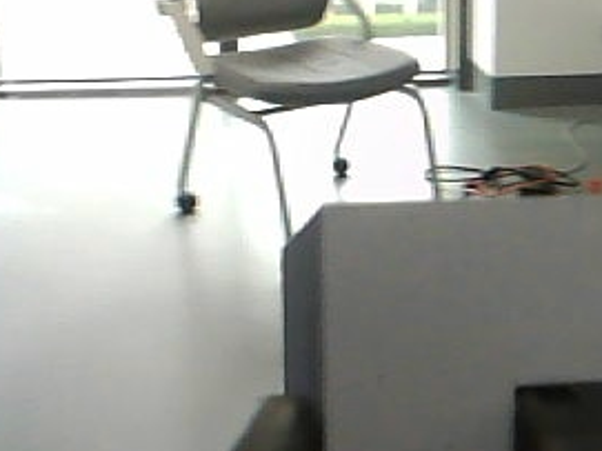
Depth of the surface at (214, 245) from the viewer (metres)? 2.72m
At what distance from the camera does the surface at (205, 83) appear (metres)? 2.64m
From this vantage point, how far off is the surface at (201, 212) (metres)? 2.92m
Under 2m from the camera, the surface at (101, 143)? No
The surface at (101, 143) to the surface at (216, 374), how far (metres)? 1.42m
